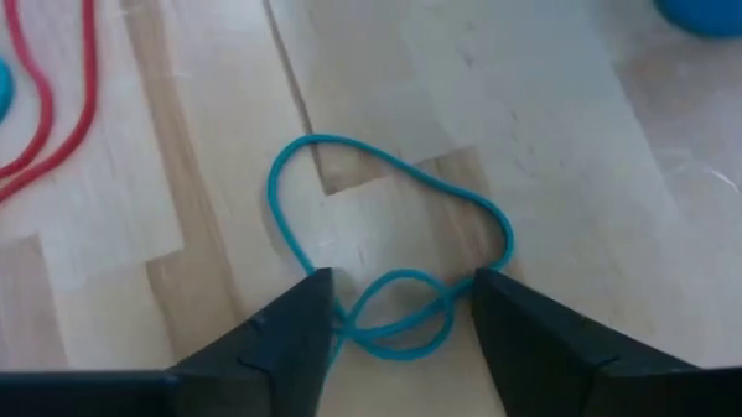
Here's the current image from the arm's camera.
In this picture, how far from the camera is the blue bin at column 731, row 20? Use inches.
3.7
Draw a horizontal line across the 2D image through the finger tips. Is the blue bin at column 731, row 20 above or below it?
above
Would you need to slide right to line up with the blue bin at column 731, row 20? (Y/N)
Y
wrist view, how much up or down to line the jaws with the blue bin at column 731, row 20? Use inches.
up by 2.6
